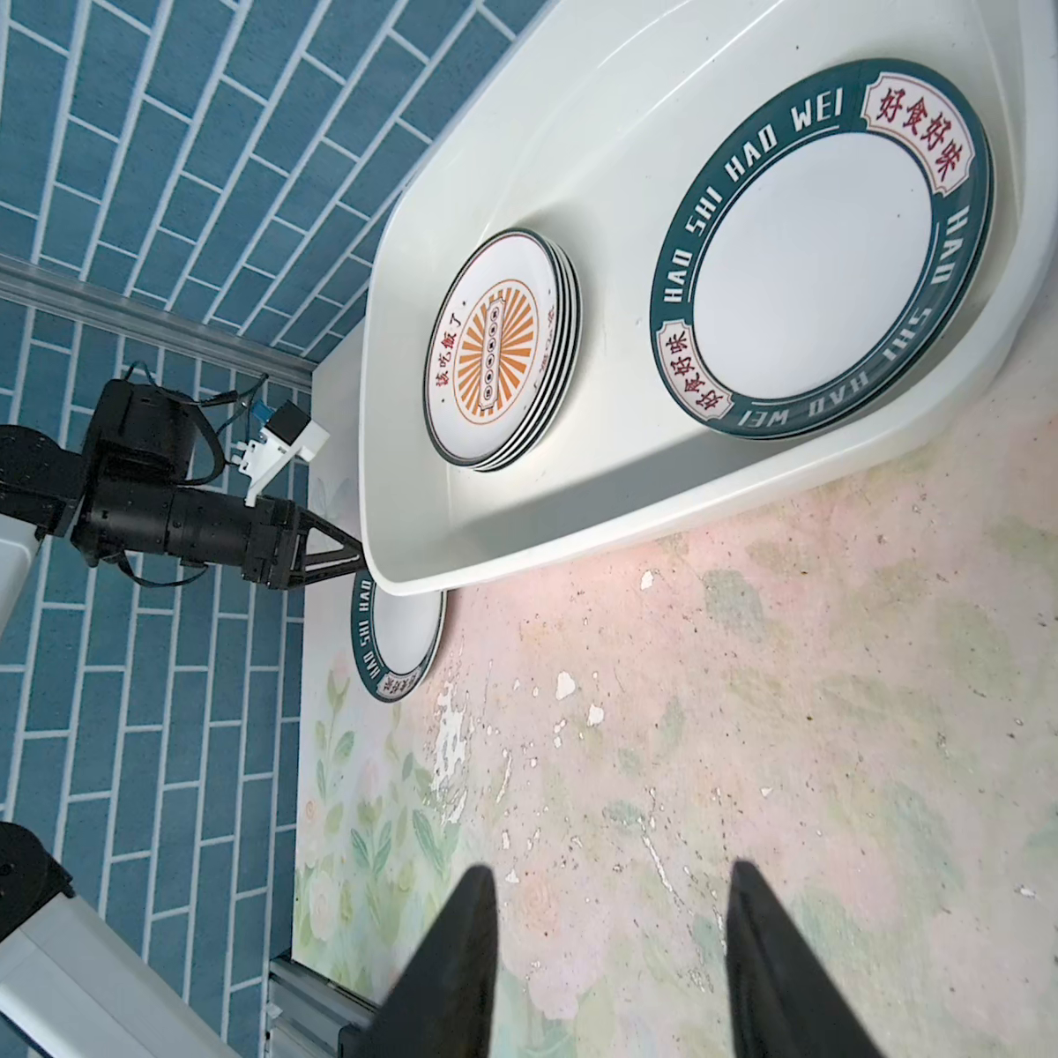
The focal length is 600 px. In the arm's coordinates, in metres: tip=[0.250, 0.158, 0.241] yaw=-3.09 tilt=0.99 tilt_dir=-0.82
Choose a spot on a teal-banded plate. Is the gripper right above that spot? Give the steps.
Teal-banded plate: pixel (829, 226)
Where the gripper would land: (972, 770)
Offset right in the picture ≈ -0.026 m
Offset up in the picture ≈ 0.255 m
Picture right, in the arm's axes = (cos(yaw), sin(yaw)) = (cos(-3.09), sin(-3.09)) = (-0.999, -0.052)
Picture up, in the arm's axes = (-sin(yaw), cos(yaw)) = (0.052, -0.999)
Move = offset right · picture right + offset up · picture up = -0.026 · (-0.999, -0.052) + 0.255 · (0.052, -0.999) = (0.039, -0.253) m
Goal = tip + move = (0.250, 0.158) + (0.039, -0.253) = (0.289, -0.095) m
Distance to move = √(0.039² + (-0.253)²) = 0.256 m
Lined up (within 0.02 m)? 0.256 ≥ 0.02, so no
